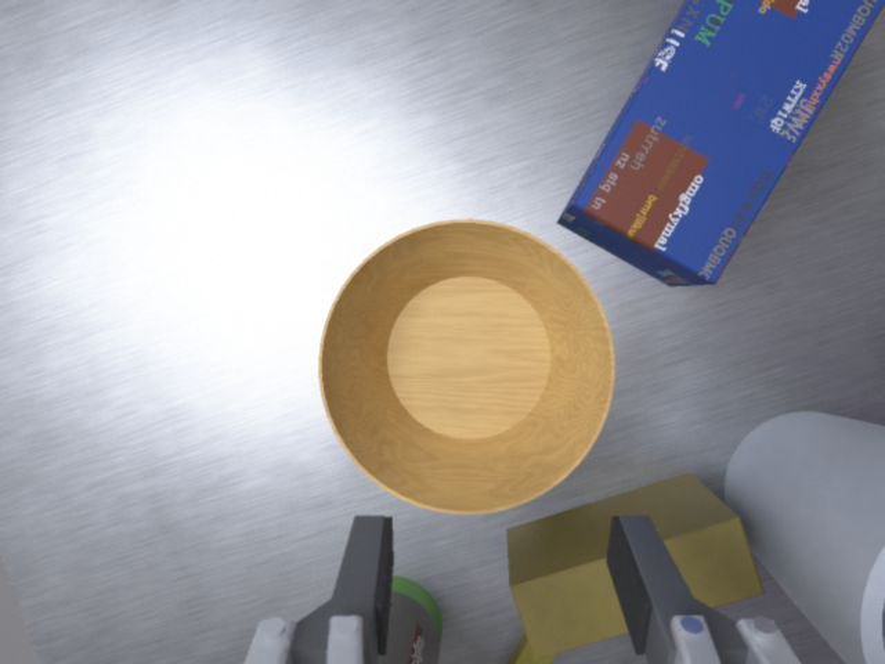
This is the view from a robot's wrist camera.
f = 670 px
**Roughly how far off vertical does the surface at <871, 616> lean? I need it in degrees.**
90 degrees

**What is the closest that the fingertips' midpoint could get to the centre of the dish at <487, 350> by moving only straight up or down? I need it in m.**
0.040 m

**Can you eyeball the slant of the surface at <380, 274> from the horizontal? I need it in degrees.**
66 degrees

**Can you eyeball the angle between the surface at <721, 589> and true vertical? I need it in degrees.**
90 degrees

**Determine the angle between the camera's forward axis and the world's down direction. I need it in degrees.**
5 degrees

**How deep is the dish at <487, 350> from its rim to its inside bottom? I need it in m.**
0.039 m

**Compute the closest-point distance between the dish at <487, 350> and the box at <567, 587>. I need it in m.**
0.020 m

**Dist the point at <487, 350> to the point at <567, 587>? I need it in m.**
0.098 m

